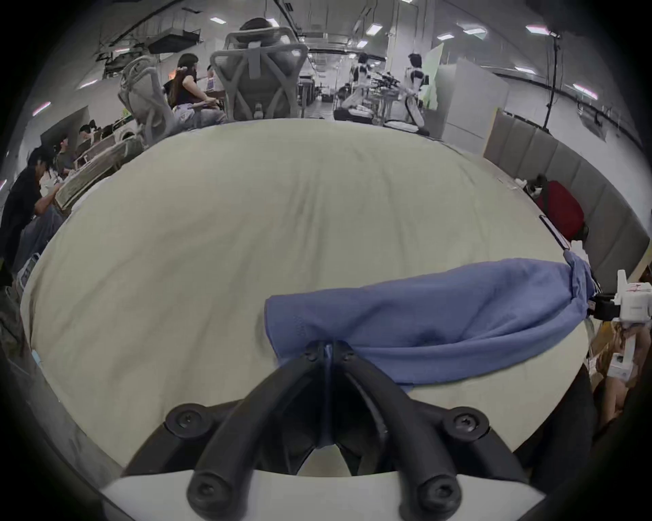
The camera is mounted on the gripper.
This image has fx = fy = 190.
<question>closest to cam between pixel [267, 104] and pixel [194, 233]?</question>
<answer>pixel [194, 233]</answer>
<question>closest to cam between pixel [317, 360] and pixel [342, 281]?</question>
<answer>pixel [317, 360]</answer>
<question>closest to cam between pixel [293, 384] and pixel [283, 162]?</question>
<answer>pixel [293, 384]</answer>
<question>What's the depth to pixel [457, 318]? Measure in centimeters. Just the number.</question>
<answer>12.2</answer>
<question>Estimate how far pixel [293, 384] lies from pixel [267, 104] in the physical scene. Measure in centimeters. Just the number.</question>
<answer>127.0</answer>
